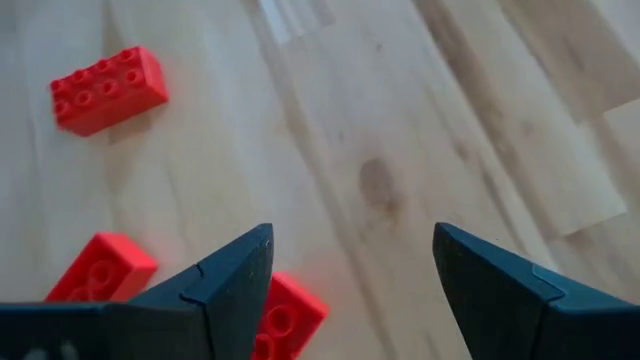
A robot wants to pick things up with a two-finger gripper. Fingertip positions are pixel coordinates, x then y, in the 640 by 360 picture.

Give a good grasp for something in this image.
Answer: [[94, 313], [142, 229]]

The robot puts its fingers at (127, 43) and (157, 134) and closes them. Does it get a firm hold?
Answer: Yes

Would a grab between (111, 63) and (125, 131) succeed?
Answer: Yes

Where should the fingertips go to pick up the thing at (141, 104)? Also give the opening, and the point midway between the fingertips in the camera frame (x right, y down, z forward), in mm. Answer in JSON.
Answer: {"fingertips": [[128, 40], [139, 145]], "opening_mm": 78, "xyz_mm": [-124, -58, 206]}

